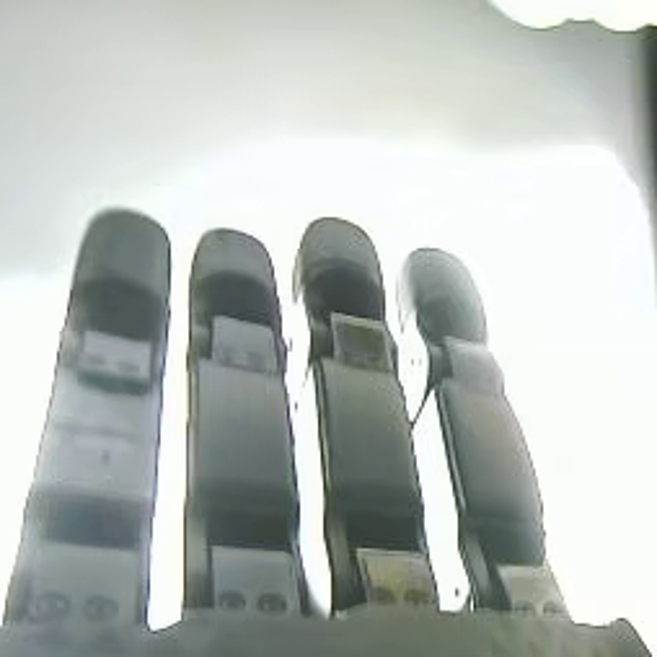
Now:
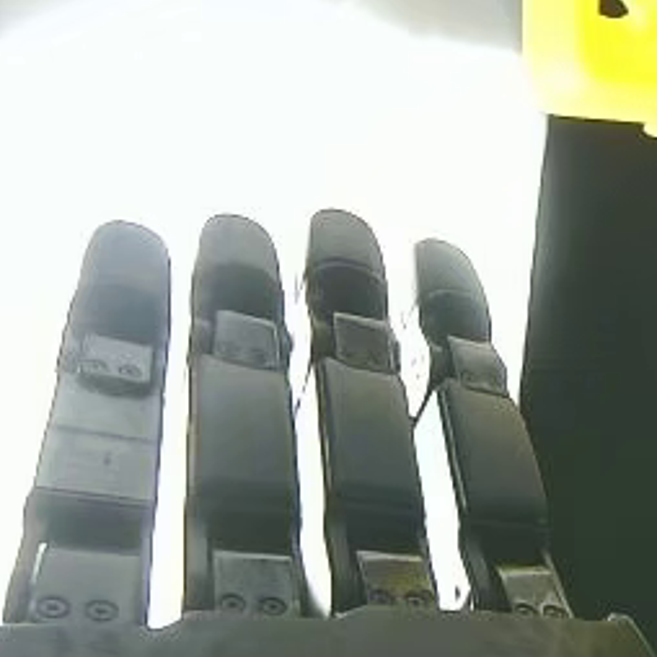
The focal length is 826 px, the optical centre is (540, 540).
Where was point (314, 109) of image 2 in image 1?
[400, 257]
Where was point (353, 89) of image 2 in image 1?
[438, 226]
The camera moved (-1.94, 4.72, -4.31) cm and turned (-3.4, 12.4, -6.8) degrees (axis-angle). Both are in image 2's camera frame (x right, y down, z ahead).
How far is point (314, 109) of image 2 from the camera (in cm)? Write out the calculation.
Same point in image 1: (400, 257)
Lens distortion: too large to triangulate
Estimated depth ≈ 43.1 cm
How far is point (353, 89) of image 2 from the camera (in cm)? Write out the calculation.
Same point in image 1: (438, 226)
Lens distortion: too large to triangulate
Estimated depth ≈ 44.8 cm
